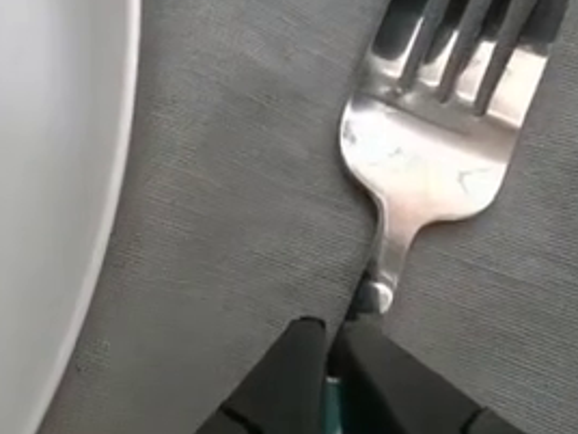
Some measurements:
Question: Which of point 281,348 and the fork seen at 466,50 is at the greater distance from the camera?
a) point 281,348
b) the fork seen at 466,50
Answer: b) the fork seen at 466,50

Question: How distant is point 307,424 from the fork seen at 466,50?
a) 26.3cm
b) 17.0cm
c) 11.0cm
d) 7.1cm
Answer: d) 7.1cm

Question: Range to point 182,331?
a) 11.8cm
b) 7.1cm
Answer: a) 11.8cm

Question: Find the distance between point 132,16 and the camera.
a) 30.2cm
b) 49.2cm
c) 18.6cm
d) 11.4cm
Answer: d) 11.4cm

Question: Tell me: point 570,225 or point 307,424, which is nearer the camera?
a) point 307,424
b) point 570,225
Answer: a) point 307,424

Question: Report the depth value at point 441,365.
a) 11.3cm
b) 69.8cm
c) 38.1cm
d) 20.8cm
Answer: a) 11.3cm

